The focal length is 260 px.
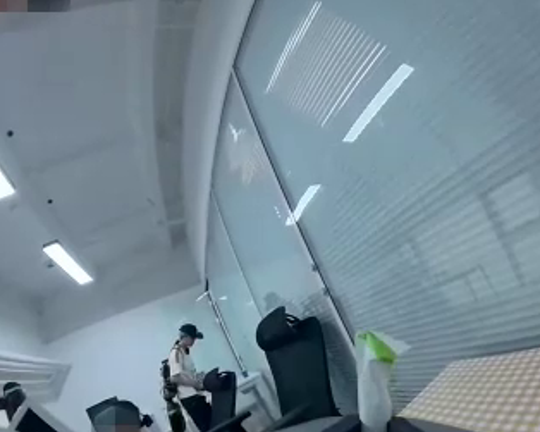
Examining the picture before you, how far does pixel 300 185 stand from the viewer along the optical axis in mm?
1040

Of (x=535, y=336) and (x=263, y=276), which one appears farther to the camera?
(x=263, y=276)

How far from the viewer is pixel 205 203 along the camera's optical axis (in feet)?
8.961

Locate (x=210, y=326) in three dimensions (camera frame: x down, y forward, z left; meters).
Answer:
(1.771, 4.337, 1.085)

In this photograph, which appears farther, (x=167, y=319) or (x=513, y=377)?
(x=167, y=319)

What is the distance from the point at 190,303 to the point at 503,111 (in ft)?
15.825

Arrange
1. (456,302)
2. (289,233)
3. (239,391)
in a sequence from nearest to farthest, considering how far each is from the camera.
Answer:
1. (456,302)
2. (289,233)
3. (239,391)

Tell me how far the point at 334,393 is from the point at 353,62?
135.3 centimetres

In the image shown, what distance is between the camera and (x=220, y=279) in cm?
304.3

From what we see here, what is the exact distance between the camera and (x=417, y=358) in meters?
0.574

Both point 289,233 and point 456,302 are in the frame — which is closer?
point 456,302

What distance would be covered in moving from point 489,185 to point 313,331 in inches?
34.18

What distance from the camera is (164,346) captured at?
13.031 feet

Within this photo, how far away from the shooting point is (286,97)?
3.446 ft

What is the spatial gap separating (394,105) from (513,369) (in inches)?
24.46

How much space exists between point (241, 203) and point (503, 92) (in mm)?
1497

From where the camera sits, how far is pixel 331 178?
0.846 m

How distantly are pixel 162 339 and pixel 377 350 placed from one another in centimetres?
471.1

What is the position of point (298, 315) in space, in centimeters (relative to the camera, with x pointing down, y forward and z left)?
(49.1, 125.3, -12.2)

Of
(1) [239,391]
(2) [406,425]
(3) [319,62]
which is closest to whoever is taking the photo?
(2) [406,425]

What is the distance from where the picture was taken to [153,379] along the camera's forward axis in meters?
3.602

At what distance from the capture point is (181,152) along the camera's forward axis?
11.229ft

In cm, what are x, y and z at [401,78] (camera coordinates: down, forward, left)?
(-33.7, 54.9, -27.0)
